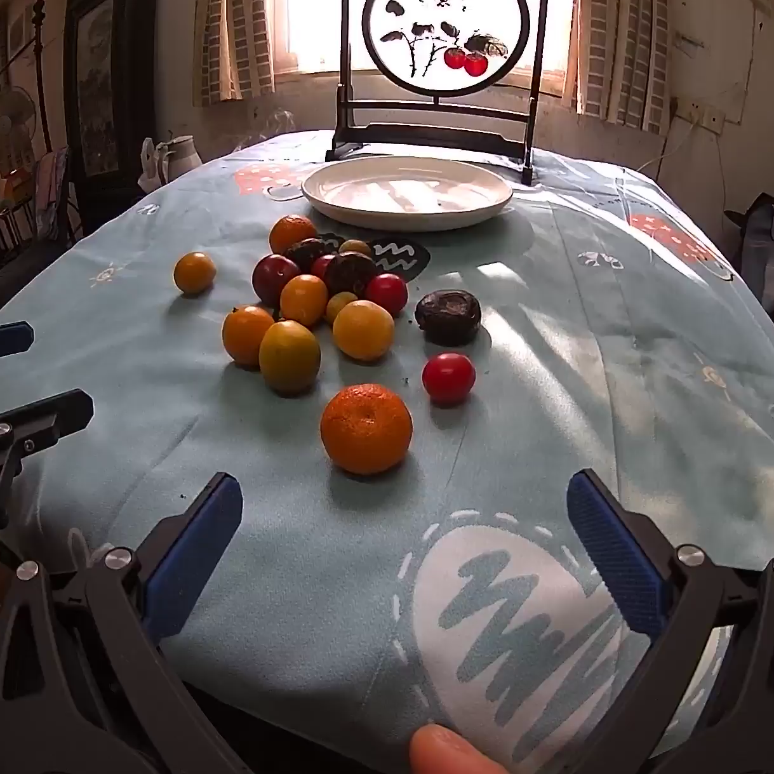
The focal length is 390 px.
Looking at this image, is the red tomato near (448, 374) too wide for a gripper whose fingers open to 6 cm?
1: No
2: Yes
1: No
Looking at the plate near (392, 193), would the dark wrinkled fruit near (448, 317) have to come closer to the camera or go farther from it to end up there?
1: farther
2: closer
1: farther
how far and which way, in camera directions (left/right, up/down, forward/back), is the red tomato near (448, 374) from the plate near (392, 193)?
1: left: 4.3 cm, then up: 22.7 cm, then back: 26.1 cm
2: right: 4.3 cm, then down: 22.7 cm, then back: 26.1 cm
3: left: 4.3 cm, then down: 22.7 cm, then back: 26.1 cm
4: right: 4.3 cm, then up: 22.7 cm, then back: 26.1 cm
2: right: 4.3 cm, then down: 22.7 cm, then back: 26.1 cm
